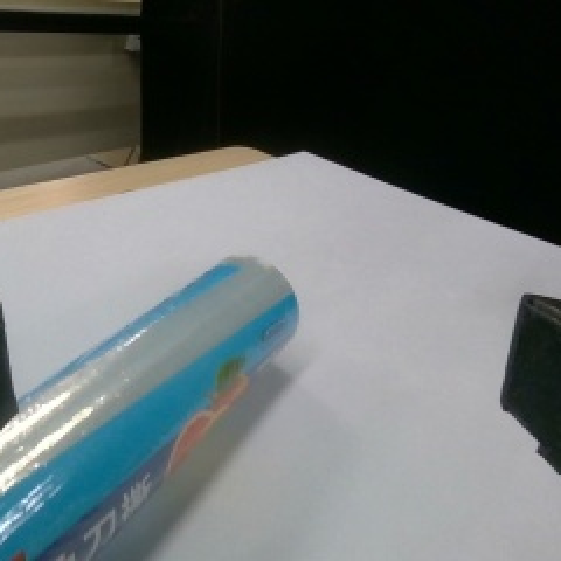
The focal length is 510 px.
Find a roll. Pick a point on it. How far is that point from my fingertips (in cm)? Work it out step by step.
Where the fingertips would meet: pixel (249, 314), depth ≈ 11.4 cm
Roll: pixel (143, 410), depth ≈ 17.7 cm
Forward = object depth - fingertip depth = 17.7 - 11.4 = 6.3 cm
Right of the fingertips ≈ -3.1 cm
Down from the fingertips ≈ 3.8 cm
Straight-line distance = √(forward² + right² + down²) = √(6.3² + (-3.1)² + 3.8²) = 8.0 cm
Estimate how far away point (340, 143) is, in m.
1.035
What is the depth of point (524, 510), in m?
0.222
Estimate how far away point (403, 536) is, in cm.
20.4
